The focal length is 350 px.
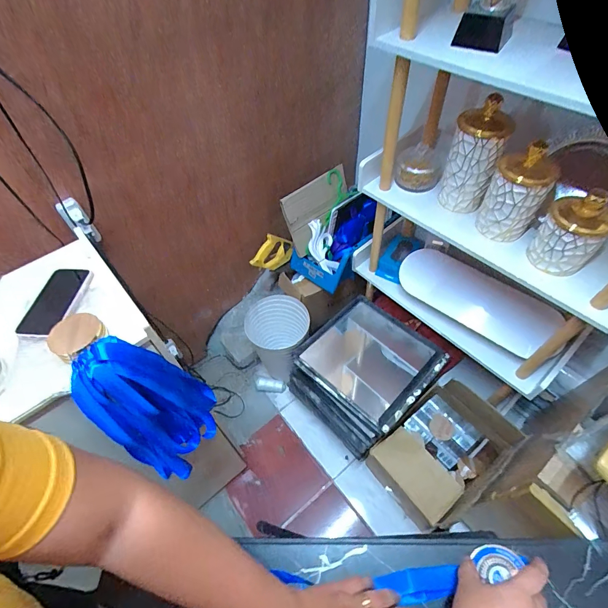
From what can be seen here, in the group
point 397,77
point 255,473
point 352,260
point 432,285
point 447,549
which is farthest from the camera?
point 255,473

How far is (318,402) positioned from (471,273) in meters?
0.597

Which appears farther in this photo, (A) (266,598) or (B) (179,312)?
(B) (179,312)

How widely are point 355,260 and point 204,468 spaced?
761mm

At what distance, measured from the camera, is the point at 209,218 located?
123.6 cm

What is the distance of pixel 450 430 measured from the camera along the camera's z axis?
3.661ft

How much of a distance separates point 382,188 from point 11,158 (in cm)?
75.4

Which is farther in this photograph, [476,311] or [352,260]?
[352,260]

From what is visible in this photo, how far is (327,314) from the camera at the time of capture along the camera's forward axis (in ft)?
4.499

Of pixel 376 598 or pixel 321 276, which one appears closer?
pixel 376 598

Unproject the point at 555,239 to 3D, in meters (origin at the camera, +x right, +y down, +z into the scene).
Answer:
(0.460, -0.117, 0.644)

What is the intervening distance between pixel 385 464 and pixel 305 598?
72.9cm

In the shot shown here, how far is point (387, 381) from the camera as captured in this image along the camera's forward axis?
159.7cm

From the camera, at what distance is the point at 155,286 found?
129.5 centimetres

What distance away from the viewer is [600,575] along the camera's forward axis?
44.6 centimetres

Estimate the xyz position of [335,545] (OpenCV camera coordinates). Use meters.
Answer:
(0.044, 0.332, 0.486)

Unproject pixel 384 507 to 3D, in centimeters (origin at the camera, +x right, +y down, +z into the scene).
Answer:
(25.7, 64.8, 112.2)

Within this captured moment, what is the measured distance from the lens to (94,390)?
0.512 meters

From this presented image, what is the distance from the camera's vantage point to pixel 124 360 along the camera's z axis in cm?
52.4

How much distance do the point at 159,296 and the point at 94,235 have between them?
55.1cm

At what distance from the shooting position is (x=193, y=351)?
1.450 metres

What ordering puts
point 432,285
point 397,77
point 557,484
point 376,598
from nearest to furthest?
point 376,598
point 557,484
point 397,77
point 432,285

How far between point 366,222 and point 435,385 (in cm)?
60.8
